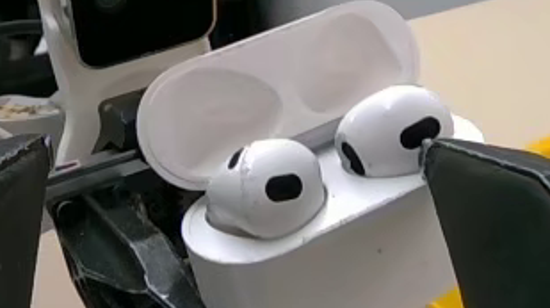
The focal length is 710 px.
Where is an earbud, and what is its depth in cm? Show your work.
Location: (266, 191)
Endpoints: (209, 188), (324, 188)
Size in the image = 324 − 209 = 115 px
Actual size ≈ 2.0 cm
Distance = focal length × actual size / size in the image = 710 × 2.0 / 115 = 12.3 cm
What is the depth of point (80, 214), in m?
0.166
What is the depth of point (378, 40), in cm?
15.3
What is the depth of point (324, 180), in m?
0.125
